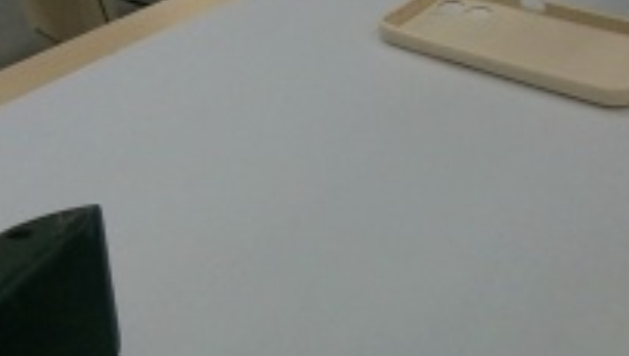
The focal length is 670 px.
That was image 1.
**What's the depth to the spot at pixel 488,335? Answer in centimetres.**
That's 23.7 cm.

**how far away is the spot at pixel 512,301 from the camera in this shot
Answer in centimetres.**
I'd estimate 24.7 cm.

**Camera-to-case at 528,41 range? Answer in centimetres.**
Somewhere near 39.7 cm.

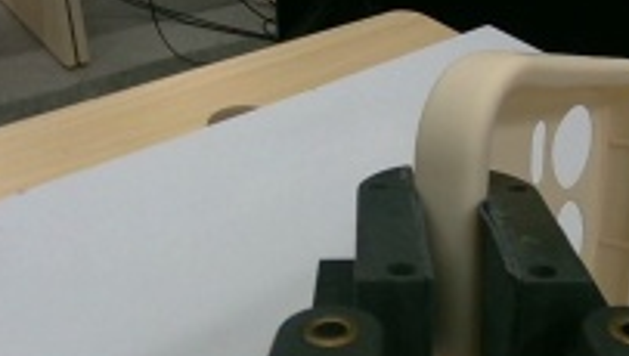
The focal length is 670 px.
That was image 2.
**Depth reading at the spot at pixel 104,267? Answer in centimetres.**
Close to 33.8 cm.

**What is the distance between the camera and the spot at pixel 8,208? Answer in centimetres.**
36.8 cm from the camera.

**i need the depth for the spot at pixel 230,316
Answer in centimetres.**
It's roughly 31.7 cm from the lens.

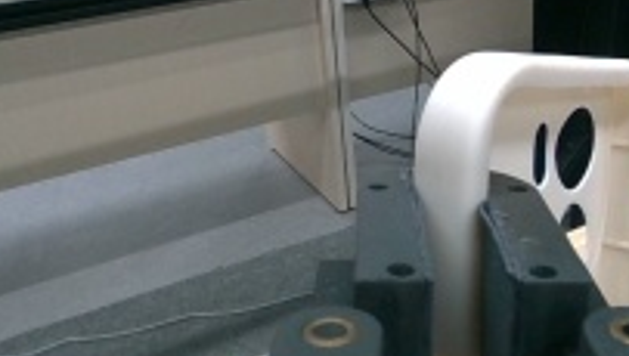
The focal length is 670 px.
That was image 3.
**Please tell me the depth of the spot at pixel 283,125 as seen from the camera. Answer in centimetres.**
It's roughly 224.7 cm from the lens.

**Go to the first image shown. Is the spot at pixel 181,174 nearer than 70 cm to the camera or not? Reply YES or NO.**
YES

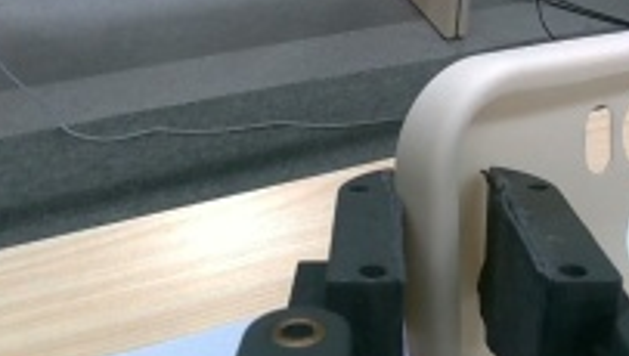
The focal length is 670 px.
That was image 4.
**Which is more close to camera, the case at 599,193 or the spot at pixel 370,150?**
the case at 599,193

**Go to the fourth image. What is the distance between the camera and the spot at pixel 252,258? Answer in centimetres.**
Maybe 32.5 cm.

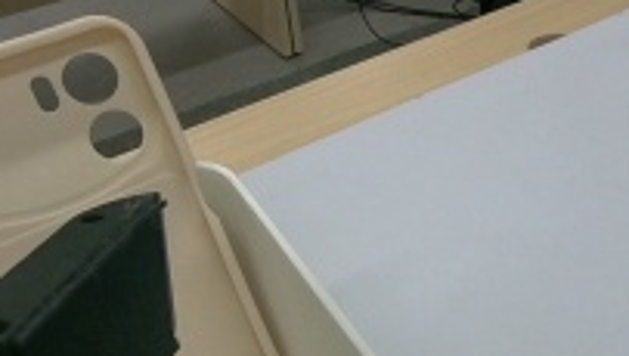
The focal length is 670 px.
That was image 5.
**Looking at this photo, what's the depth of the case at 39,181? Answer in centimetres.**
Roughly 23.6 cm from the viewpoint.

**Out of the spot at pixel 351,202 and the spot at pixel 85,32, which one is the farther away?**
It would be the spot at pixel 351,202.

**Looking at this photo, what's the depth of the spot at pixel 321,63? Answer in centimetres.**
Looks like 188.5 cm.

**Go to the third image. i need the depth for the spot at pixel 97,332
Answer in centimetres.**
It's about 167.3 cm away.

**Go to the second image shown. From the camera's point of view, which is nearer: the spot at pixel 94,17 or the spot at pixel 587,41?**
That's the spot at pixel 587,41.

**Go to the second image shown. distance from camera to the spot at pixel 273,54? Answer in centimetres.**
Looks like 56.0 cm.

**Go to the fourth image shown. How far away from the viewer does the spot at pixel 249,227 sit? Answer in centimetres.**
The camera is 34.1 cm from the spot at pixel 249,227.

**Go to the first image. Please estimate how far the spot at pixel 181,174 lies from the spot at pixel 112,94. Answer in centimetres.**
Estimated: 10.5 cm.

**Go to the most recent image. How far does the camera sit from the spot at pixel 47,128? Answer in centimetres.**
It's about 23.7 cm away.

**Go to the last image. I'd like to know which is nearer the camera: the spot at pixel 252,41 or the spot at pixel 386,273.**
The spot at pixel 386,273 is closer to the camera.

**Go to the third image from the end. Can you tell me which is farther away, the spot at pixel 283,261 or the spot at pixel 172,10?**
Probably the spot at pixel 283,261.

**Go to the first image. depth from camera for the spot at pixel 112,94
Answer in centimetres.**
41.8 cm or so.

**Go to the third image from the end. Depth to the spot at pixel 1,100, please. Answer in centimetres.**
It's roughly 151.6 cm from the lens.

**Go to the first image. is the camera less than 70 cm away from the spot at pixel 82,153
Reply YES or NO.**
YES

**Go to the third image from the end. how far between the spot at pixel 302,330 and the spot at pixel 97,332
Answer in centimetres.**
Around 171.8 cm.

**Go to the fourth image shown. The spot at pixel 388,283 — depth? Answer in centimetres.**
About 7.8 cm from the camera.

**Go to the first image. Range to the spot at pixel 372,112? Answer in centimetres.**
The depth is 36.2 cm.

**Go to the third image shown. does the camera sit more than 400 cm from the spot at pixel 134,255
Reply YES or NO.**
NO

